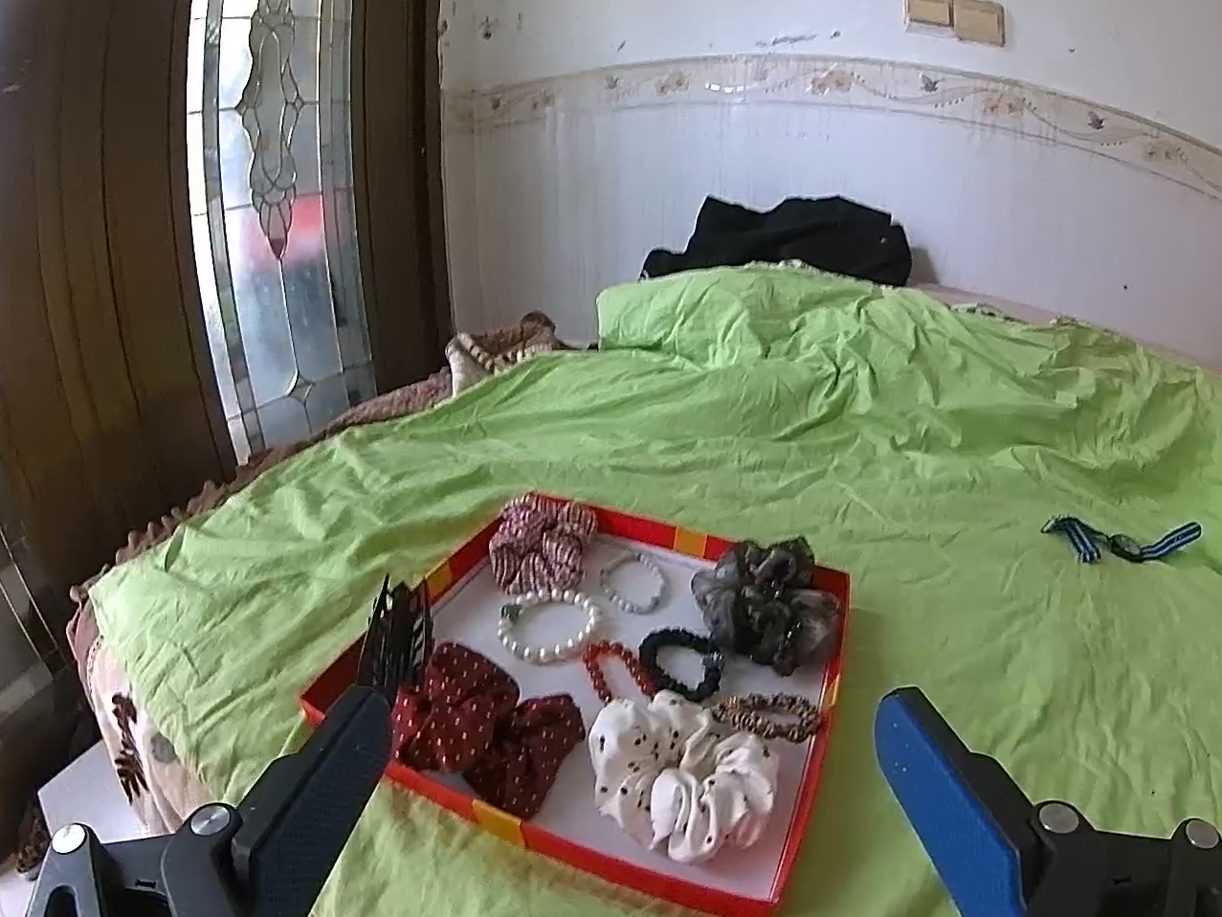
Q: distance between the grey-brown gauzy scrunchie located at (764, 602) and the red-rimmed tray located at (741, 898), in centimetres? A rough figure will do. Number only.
18
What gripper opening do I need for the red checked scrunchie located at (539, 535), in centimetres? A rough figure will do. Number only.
7
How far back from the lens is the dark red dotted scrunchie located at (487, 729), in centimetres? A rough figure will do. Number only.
25
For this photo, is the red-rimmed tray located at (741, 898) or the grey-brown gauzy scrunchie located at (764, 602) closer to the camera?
red-rimmed tray
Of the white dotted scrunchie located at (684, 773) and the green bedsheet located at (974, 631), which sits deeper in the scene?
green bedsheet
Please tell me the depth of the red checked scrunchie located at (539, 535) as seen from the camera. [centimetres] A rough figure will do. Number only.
42
